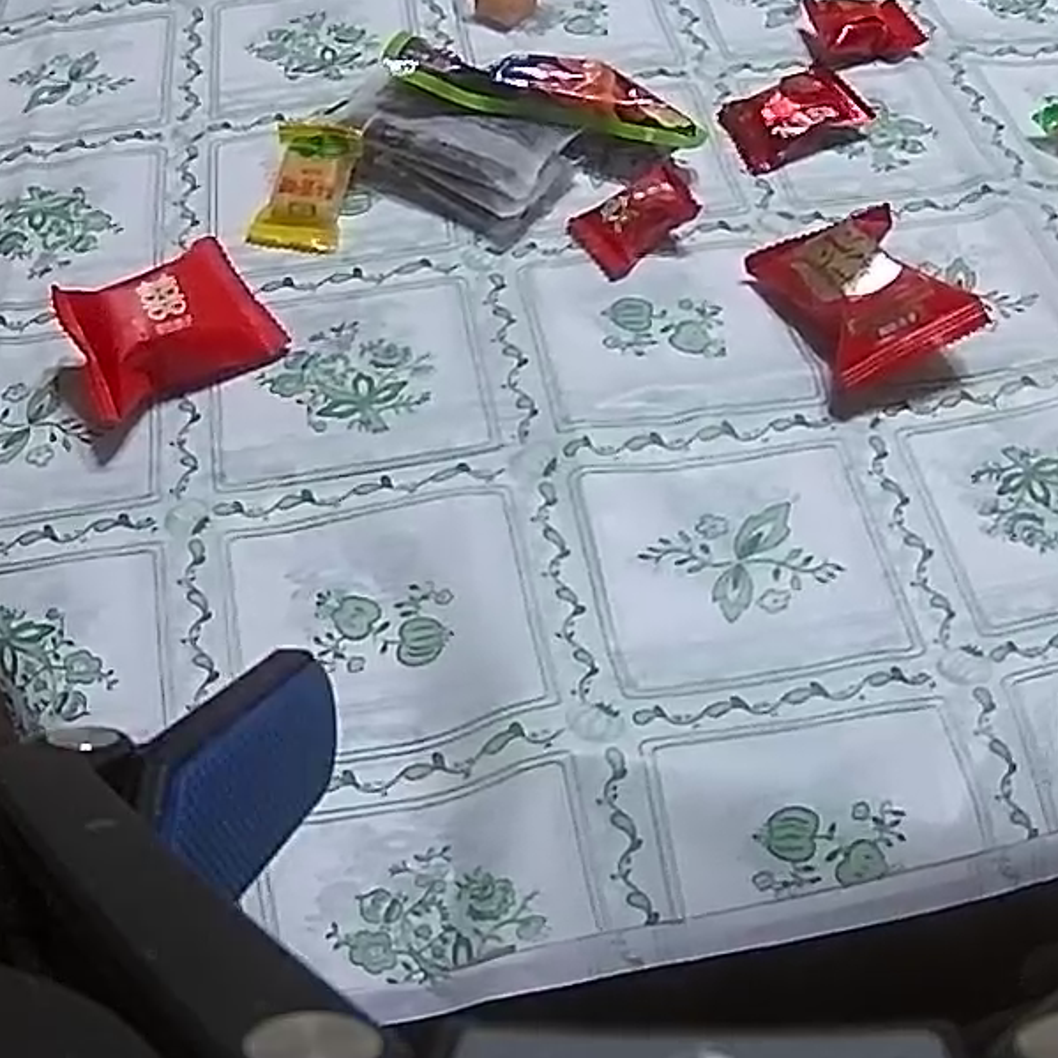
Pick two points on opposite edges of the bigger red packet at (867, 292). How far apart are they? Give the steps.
Physical span ≈ 5.6 cm
Opposite edges: (820, 229), (926, 370)
Span in the image = √((926 − 820)² + (370 − 229)²) = 176 px
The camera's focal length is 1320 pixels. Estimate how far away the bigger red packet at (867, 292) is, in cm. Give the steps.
Depth = focal length × physical span / span in the image = 1320 × 5.6 / 176 = 42.0 cm
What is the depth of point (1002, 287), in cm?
44.7
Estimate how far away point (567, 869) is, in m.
0.300
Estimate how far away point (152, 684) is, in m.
0.319
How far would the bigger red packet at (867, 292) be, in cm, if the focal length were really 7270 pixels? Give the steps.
Depth = focal length × physical span / span in the image = 7270 × 5.6 / 176 = 231.3 cm
